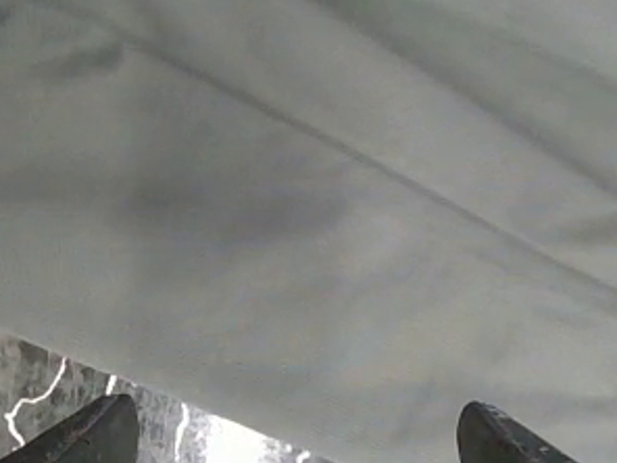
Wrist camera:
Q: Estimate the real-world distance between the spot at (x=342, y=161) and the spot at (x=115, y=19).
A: 0.068 m
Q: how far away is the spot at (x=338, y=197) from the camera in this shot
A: 0.224 m
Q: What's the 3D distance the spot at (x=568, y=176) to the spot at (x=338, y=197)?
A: 0.067 m
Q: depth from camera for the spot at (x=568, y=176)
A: 0.235 m
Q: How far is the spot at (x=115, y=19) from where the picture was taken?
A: 0.206 m
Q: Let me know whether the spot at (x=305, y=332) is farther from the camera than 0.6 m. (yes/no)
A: no
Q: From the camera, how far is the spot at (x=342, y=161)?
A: 0.223 m
